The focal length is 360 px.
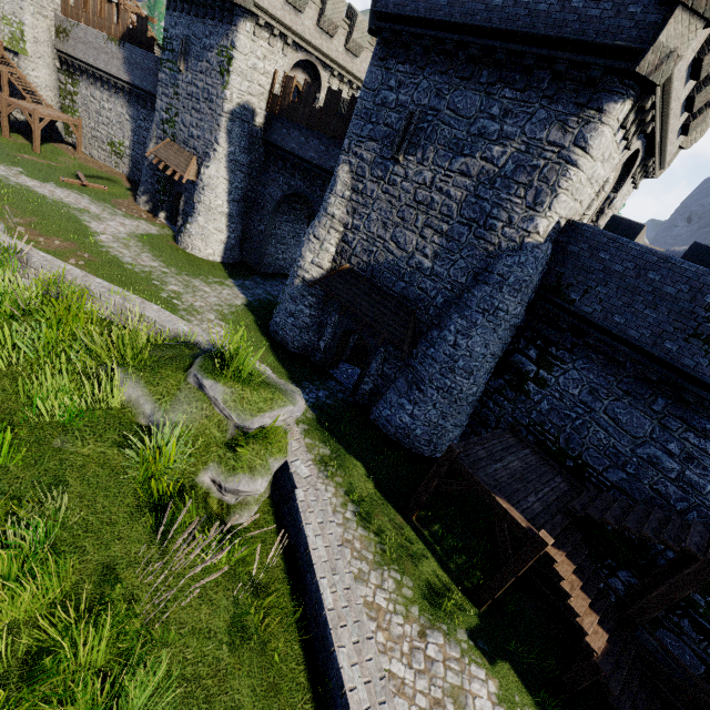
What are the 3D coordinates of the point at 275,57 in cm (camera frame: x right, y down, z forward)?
(-477, -1790, 2133)

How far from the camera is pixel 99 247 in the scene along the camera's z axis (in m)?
20.4

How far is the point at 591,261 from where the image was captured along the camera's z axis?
11742 millimetres

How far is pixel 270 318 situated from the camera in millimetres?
20875

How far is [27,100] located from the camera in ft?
98.6

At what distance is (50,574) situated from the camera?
139 inches

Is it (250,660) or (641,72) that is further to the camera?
(641,72)

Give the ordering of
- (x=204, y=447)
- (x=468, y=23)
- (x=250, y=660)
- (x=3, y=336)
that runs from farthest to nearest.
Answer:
(x=468, y=23) > (x=3, y=336) > (x=204, y=447) > (x=250, y=660)

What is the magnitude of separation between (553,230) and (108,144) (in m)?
39.6

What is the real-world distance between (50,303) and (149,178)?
27480 millimetres

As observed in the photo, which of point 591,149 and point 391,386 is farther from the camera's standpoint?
point 391,386

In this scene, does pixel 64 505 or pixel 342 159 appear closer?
pixel 64 505

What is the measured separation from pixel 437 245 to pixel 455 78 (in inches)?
223

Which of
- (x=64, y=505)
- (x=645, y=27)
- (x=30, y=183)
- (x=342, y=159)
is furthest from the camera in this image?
(x=30, y=183)

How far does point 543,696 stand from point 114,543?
10.4 metres

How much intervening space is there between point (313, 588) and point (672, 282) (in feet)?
40.6

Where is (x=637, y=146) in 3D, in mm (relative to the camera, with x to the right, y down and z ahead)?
(10196, -7512, 12820)

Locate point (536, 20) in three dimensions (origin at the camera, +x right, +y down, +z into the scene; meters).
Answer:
(5.29, -9.76, 10.36)

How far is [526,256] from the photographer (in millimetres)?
11805

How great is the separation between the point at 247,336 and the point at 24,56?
1420 inches

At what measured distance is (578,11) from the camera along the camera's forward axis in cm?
973

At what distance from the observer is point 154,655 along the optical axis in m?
3.24

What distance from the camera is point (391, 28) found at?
13344 millimetres
